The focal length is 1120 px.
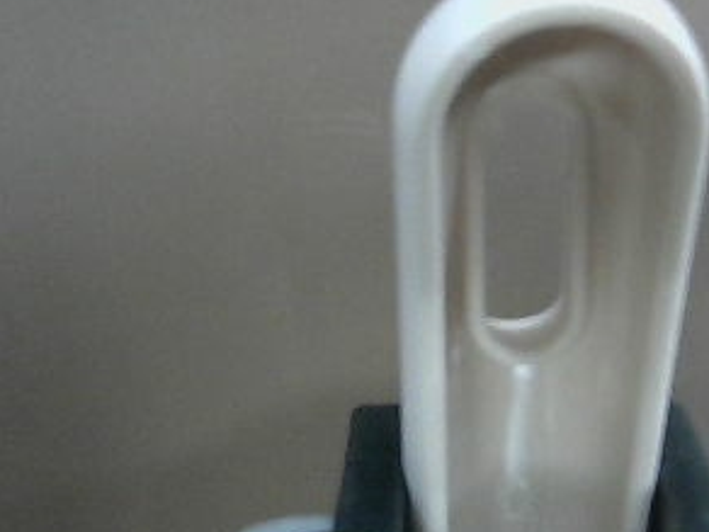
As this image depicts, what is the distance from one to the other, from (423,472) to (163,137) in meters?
0.109

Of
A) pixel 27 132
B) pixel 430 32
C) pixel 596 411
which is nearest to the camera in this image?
pixel 430 32

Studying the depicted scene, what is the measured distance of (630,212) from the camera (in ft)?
0.435

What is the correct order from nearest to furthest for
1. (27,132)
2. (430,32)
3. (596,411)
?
(430,32)
(596,411)
(27,132)

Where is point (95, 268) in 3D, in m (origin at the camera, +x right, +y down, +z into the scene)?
(-0.050, 0.000, 0.223)

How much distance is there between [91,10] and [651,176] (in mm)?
127

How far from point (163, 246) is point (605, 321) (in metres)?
0.108

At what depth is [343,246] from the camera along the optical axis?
229 mm

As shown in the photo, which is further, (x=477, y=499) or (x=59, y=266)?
(x=59, y=266)

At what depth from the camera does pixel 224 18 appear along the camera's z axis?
218 millimetres

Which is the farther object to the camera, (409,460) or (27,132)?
(27,132)

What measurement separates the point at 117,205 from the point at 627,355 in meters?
0.117

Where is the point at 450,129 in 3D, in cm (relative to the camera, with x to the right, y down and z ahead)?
(1.1, -1.5, 12.5)

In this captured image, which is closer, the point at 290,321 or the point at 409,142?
the point at 409,142

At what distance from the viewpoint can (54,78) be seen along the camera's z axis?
21.6 cm

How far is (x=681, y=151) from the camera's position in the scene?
0.400 feet

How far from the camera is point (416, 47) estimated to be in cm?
12.0

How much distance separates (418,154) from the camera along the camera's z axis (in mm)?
121

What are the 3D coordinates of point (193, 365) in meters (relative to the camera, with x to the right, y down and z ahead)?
(-0.032, 0.020, 0.230)

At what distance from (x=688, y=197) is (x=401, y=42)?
0.109 meters

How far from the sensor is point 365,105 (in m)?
0.224

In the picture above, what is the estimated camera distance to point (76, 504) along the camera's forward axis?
231 mm

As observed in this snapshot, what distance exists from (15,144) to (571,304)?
0.119 meters
